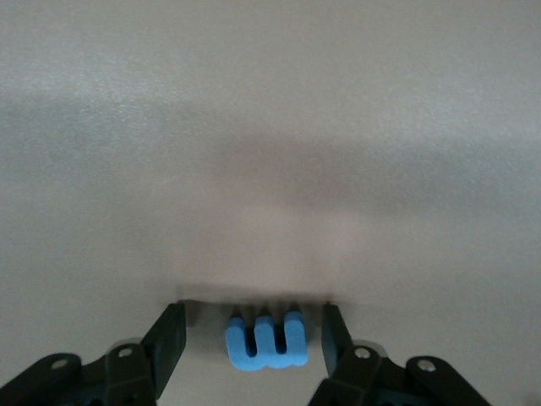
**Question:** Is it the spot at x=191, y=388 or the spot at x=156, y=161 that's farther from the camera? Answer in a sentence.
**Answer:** Between the spot at x=191, y=388 and the spot at x=156, y=161, the one lying at greater depth is the spot at x=191, y=388.

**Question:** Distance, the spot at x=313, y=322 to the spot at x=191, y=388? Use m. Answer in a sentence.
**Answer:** The vector from the spot at x=313, y=322 to the spot at x=191, y=388 has a length of 0.071m.

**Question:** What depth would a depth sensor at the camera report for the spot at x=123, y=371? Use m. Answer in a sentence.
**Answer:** The z-distance from the camera to the spot at x=123, y=371 is 0.100m.

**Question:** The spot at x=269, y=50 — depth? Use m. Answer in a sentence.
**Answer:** The spot at x=269, y=50 lies at roughly 0.131m from the camera.

